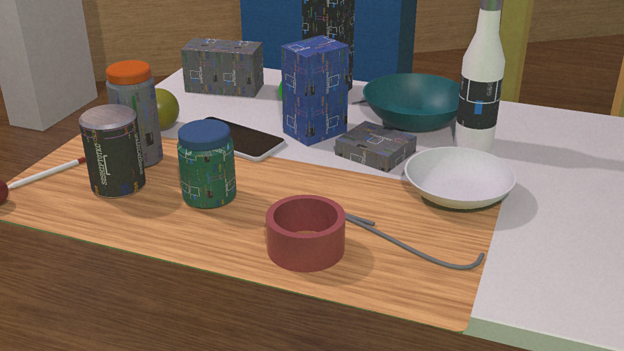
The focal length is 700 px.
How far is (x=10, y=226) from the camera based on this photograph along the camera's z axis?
2.455 meters

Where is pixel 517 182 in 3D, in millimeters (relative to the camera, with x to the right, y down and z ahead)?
(288, 10, 980)

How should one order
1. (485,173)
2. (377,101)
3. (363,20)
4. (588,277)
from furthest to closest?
(363,20), (377,101), (485,173), (588,277)

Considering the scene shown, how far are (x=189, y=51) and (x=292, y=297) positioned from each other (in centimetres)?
108.1

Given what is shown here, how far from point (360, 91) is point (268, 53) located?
107.9cm

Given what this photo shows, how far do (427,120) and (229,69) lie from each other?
0.371 m

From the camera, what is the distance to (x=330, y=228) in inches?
31.35

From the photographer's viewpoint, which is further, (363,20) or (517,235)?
(363,20)

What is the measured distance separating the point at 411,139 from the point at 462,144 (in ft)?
0.274

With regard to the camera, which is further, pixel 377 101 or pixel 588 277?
pixel 377 101

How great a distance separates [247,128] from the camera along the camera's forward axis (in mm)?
1114

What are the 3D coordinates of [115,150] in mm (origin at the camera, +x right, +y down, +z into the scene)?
(-255, -32, 908)

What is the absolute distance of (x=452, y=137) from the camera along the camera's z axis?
110.3 cm

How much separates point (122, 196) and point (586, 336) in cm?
59.8

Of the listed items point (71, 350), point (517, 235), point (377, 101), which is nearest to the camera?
point (517, 235)

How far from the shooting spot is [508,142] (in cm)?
108.8

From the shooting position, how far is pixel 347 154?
3.403 ft

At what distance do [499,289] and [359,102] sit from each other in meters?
0.523

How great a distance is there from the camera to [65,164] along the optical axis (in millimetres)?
1014

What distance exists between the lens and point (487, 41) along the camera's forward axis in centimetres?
98.2

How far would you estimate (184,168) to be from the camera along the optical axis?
89.5 centimetres

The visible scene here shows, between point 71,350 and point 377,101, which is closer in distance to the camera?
point 377,101

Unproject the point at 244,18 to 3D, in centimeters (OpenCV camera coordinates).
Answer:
(-22.0, -50.8, 226.1)
